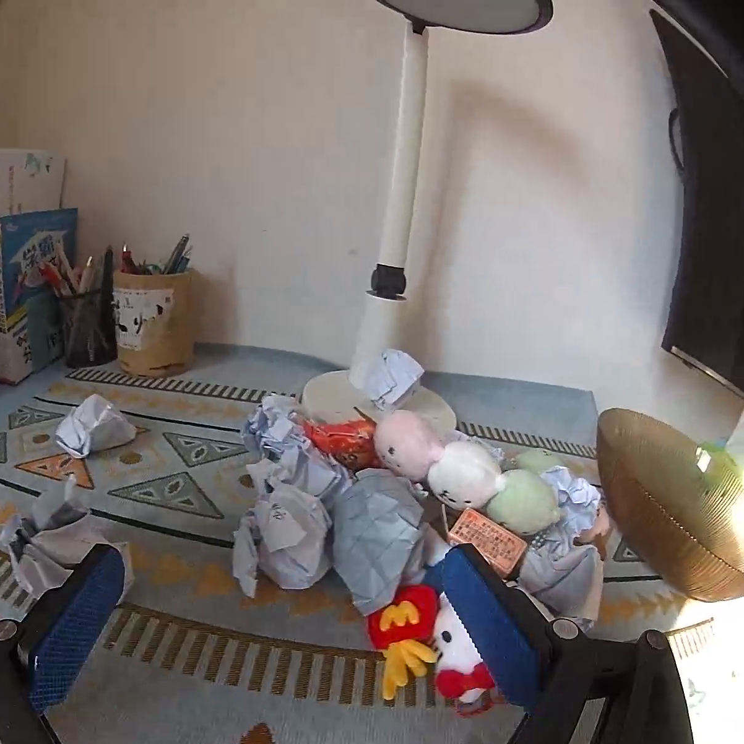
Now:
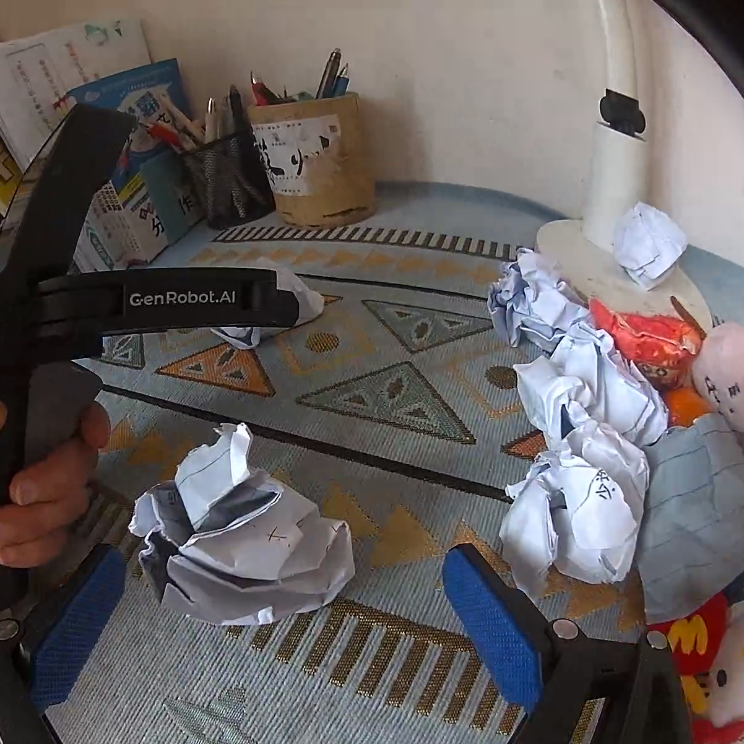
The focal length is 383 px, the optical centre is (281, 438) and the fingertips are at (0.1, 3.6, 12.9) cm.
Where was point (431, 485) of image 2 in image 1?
[191, 542]
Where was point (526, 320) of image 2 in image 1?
[266, 441]
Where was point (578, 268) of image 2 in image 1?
[331, 405]
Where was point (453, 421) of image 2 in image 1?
[210, 506]
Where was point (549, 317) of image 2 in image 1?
[280, 436]
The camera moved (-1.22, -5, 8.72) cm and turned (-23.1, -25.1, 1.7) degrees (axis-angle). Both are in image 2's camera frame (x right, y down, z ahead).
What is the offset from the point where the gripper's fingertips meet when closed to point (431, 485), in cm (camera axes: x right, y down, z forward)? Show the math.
Same point in image 1: (191, 542)
Lens distortion: small
With the camera's turn undone = (191, 542) rotated by (23.1, 25.1, -1.7) degrees = (365, 382)
Shift in y = 382 - 485 = -103 px
Pixels from centre = 382 - 438 = -56 px
Depth = (focal length * move down - pixels from centre * move ahead) / shift = (383 * (-5) - (-56) * 8.72) / (-103) = (-1915 - (-488.32)) / (-103) = -1426.68 / (-103) = 13.9 cm
Right of the camera ~ 5.8 cm
Down from the camera ~ 1.8 cm
From the fingertips = (right, down, depth) - fingertips = (5.8, 1.8, 13.9) - (0.1, 3.6, 12.9) = (5.7, -1.8, 1.0) cm
Between the fingers? no
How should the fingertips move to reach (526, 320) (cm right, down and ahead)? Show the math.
Same point in image 1: (266, 441)
Lens distortion: too large to triangulate
Estimated depth ~ 14.9 cm
Right of the camera ~ 11.7 cm
Down from the camera ~ -5.6 cm
From the fingertips = (right, down, depth) - fingertips = (11.7, -5.6, 14.9) - (0.1, 3.6, 12.9) = (11.6, -9.2, 2.0) cm
Between the fingers? no
